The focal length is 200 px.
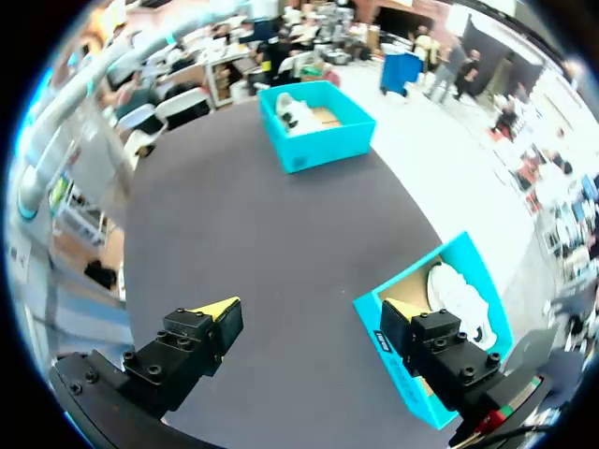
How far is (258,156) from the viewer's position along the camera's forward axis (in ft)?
2.046

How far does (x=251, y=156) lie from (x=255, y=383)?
2.210ft

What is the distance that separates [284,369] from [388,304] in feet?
1.232

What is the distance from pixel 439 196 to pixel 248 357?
6.311 feet

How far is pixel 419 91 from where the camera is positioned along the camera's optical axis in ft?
9.319

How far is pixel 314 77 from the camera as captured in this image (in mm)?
2160

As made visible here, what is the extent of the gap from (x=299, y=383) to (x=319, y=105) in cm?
101.0

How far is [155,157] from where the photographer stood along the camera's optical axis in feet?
2.094

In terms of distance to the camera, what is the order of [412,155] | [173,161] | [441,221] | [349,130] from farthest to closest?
[412,155] > [441,221] > [173,161] > [349,130]

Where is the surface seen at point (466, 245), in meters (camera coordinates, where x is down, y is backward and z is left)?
(0.038, -0.375, -0.378)

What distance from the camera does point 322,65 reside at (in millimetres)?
2375

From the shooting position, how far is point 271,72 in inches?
54.34

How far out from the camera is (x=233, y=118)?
0.744 meters

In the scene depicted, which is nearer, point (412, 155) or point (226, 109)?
point (226, 109)

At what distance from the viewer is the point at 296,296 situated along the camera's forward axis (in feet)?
1.417

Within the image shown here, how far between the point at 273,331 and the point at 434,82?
16.371ft

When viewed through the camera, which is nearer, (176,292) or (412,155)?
(176,292)

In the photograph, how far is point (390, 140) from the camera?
189.7 cm

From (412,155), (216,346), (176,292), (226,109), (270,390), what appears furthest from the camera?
(412,155)

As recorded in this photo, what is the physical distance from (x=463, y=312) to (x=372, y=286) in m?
0.242

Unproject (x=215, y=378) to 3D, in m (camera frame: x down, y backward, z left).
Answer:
(0.351, -0.325, 0.229)

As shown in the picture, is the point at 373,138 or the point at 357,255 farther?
the point at 373,138

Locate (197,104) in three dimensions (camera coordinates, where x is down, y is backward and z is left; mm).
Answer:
(-956, -1079, 877)
